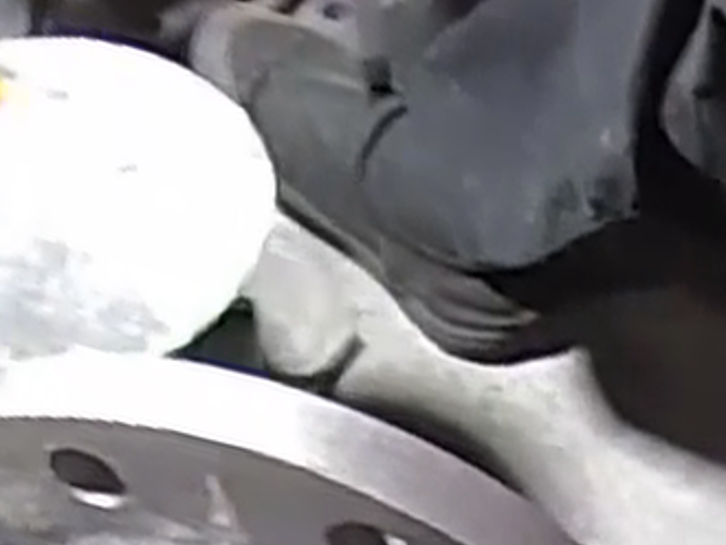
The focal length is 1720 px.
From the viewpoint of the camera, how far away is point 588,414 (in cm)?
83.6

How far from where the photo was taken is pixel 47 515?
38.0 centimetres

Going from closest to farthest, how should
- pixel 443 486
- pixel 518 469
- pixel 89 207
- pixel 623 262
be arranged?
1. pixel 443 486
2. pixel 89 207
3. pixel 623 262
4. pixel 518 469

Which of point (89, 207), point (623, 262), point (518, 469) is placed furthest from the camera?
point (518, 469)

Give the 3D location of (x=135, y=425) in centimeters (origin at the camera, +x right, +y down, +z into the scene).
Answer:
(-4.4, 3.0, 34.3)

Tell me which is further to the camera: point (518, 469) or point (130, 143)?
point (518, 469)

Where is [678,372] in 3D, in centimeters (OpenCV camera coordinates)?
(16.1, 5.1, 87.7)

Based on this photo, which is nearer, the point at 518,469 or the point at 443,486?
the point at 443,486

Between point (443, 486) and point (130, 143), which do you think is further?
point (130, 143)

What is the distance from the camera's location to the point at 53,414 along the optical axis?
0.352m

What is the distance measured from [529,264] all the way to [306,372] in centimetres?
19.8

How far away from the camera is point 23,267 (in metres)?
0.576

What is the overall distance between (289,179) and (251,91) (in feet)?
0.156

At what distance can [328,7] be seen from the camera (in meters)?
1.005

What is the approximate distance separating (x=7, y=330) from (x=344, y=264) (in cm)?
35.5

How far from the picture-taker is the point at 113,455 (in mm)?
355

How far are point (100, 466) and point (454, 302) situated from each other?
1.602ft

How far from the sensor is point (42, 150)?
612 mm

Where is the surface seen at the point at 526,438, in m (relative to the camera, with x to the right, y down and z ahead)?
(0.078, 0.079, 0.827)

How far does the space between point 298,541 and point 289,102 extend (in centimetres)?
51.9

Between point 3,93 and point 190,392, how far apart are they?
317 millimetres

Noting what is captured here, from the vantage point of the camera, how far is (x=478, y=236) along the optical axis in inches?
27.33

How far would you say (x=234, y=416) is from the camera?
13.37 inches
